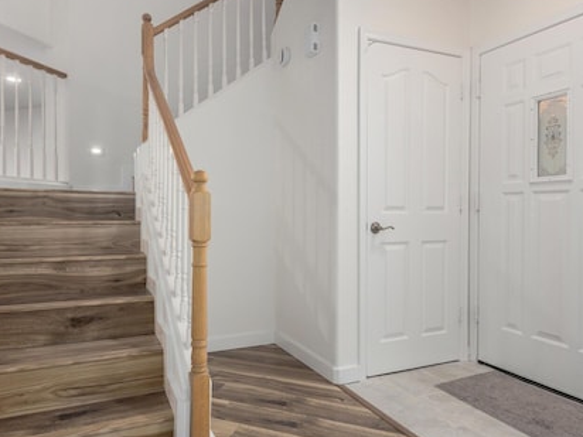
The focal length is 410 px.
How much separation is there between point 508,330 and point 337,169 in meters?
1.43

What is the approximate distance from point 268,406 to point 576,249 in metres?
1.79

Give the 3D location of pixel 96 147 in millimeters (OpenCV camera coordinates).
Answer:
(-1961, -709, 3946)

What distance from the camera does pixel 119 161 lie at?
13.1 ft

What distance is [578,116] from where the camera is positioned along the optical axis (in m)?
2.25

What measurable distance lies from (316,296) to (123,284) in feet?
3.81

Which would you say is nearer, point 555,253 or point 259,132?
point 555,253

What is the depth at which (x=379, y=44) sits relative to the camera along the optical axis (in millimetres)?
2485

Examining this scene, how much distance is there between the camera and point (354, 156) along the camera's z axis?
2.43 metres

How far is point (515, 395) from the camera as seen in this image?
2306 millimetres

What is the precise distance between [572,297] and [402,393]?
3.36 ft

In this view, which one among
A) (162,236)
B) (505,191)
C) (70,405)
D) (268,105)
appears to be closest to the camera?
(70,405)

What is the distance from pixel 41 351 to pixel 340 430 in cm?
138

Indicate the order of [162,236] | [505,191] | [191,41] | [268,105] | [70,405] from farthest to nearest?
[191,41]
[268,105]
[505,191]
[162,236]
[70,405]

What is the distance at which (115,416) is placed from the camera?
1.59m

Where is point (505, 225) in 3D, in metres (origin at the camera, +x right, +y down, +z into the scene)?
(1.28, 0.04, 2.60)

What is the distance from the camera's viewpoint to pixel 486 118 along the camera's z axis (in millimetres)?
2684

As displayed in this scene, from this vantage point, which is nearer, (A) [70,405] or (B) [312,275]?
(A) [70,405]

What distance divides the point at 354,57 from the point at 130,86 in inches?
99.4

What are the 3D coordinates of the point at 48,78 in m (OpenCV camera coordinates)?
(-2.22, -1.28, 3.54)

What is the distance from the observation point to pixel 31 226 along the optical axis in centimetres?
226

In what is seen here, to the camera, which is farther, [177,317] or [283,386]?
[283,386]

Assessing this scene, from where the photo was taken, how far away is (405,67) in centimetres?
256
